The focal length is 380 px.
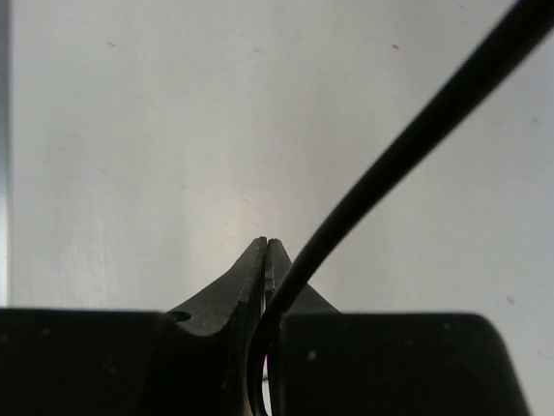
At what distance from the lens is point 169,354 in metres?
0.037

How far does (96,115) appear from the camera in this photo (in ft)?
1.052

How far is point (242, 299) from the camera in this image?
86mm

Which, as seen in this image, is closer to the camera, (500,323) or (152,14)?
(152,14)

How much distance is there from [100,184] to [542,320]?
0.467m

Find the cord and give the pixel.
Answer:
(437, 111)

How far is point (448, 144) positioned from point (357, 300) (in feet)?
0.617

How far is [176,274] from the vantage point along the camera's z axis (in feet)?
1.071

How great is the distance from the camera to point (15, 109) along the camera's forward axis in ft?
1.010

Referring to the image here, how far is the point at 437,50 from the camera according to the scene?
396 mm

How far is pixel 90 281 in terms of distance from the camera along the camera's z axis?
31.2 centimetres

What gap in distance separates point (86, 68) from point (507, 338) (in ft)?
1.589

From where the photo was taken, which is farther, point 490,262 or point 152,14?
point 490,262

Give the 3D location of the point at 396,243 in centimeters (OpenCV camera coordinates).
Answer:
(11.9, 3.5, 37.2)

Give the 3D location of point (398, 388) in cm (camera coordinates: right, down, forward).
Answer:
(1.0, 1.4, 3.0)

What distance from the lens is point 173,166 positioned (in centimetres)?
33.2

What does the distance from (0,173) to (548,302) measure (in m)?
0.545

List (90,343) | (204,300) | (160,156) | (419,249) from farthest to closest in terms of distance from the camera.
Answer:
(419,249)
(160,156)
(204,300)
(90,343)
